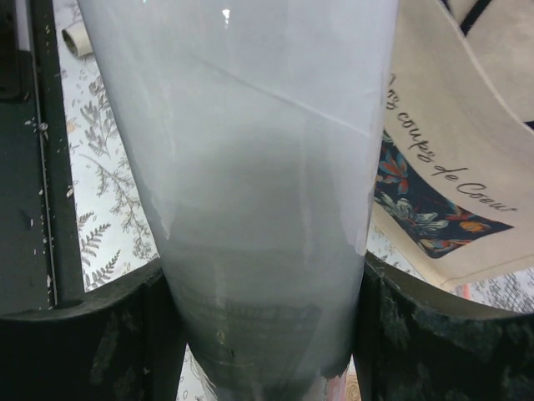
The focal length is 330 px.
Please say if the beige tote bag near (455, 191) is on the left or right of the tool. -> Should be right.
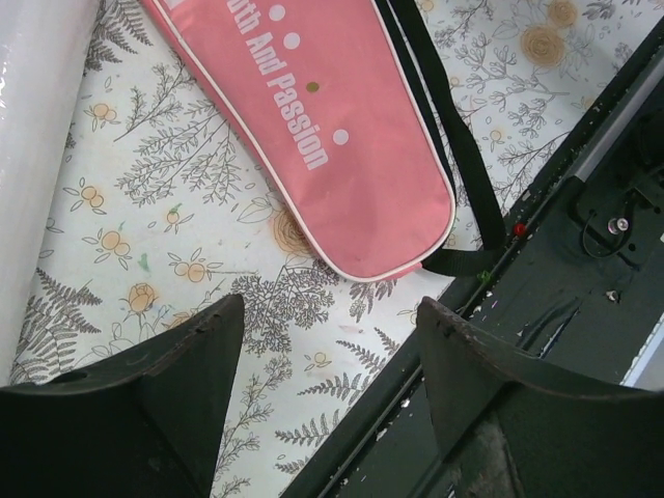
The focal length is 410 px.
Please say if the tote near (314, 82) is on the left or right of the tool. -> Should be left.
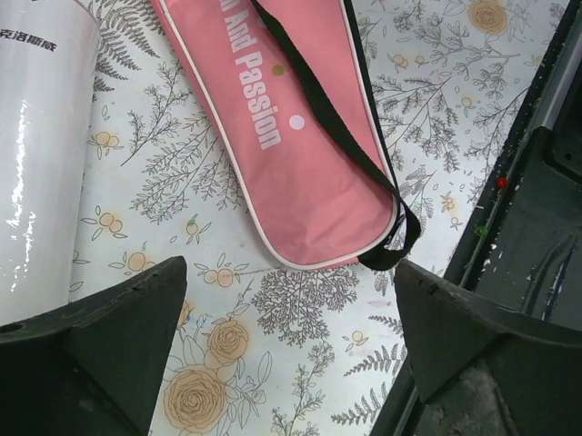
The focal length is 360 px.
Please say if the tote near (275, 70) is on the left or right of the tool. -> Should be left.
